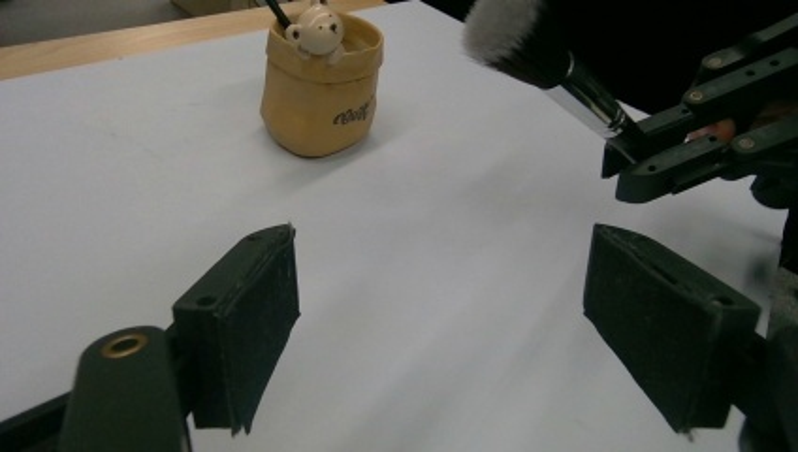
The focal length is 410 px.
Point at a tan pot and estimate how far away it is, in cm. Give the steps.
Position in the image: (320, 95)
Edges: (265, 79), (376, 89)
Apparent span = √((376 − 265)² + (89 − 79)²) = 111 px
Physical span ≈ 7.5 cm
Depth = focal length × physical span / apparent span = 410 × 7.5 / 111 = 27.7 cm
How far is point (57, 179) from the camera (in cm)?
24.4
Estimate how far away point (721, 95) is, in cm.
17.9
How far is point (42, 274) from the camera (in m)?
0.202
